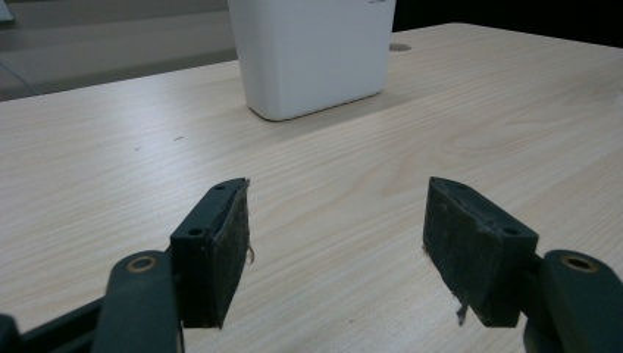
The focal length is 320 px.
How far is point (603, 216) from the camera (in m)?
0.182
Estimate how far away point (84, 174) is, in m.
0.230
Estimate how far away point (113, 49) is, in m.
1.327
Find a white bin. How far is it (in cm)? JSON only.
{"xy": [312, 43], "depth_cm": 26.1}
